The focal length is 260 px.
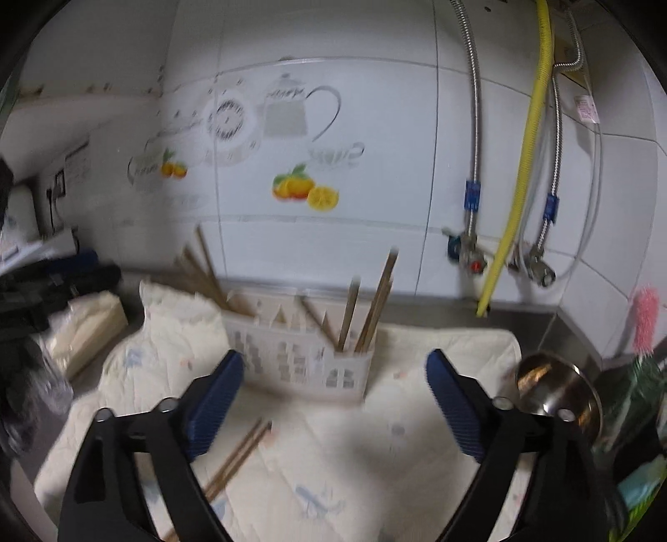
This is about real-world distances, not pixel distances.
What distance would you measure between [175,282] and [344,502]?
45.9 cm

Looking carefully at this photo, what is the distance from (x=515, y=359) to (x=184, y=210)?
66.1 centimetres

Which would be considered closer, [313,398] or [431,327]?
[313,398]

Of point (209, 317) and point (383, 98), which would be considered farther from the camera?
point (209, 317)

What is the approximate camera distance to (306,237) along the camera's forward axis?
0.389 m

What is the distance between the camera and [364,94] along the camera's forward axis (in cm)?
27.7

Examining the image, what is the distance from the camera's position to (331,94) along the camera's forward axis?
0.926ft

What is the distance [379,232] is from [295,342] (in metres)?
0.200

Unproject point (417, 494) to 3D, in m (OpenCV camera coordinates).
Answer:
(0.100, 0.247, 0.212)

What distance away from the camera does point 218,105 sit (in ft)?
0.983

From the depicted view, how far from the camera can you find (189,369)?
0.374 metres

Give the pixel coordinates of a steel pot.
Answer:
[558, 394]

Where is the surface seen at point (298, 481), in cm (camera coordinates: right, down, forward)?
(-4.0, 23.2, 23.3)

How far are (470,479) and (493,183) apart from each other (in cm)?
40.9

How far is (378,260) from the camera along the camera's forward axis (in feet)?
1.281

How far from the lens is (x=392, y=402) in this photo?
1.133 feet

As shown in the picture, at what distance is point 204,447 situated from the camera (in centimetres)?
6.8

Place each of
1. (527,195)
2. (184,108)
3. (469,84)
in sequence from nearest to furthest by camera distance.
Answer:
1. (469,84)
2. (527,195)
3. (184,108)
